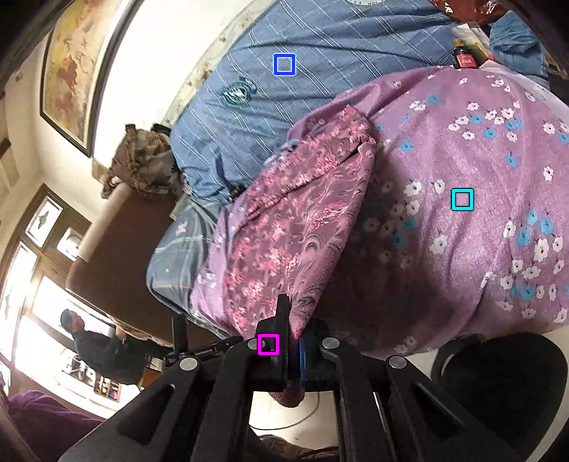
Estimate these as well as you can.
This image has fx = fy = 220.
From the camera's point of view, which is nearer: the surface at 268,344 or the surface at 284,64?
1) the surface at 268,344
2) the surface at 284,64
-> 1) the surface at 268,344
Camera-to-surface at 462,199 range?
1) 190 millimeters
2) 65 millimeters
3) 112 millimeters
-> 1) 190 millimeters
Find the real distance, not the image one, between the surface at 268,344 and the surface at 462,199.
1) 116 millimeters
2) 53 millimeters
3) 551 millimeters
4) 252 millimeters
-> 4) 252 millimeters
